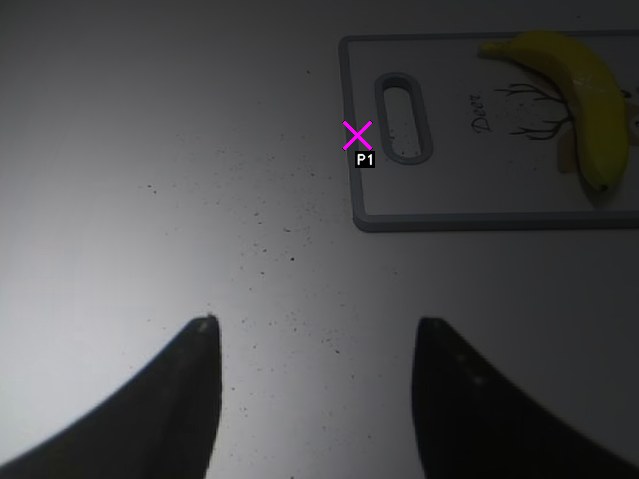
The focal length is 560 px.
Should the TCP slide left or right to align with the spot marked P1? Right
